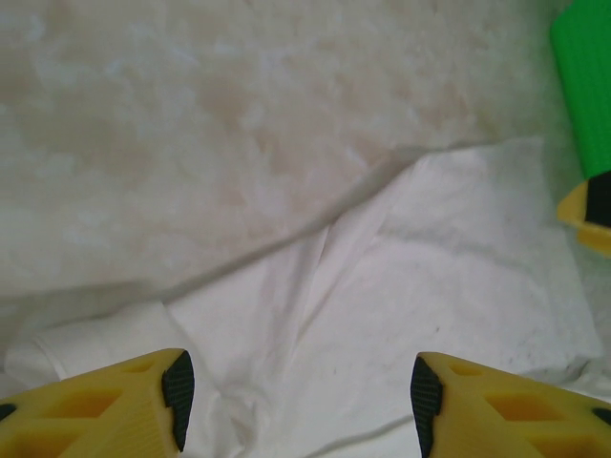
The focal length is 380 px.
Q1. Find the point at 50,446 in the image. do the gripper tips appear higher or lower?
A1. Higher.

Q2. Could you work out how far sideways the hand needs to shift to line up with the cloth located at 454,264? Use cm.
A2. Right: 13.5 cm.

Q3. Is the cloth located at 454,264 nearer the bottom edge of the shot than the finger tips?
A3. No.

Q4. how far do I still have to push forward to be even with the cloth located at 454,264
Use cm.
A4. 21.6 cm.

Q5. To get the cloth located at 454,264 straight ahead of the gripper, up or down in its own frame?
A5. Down.

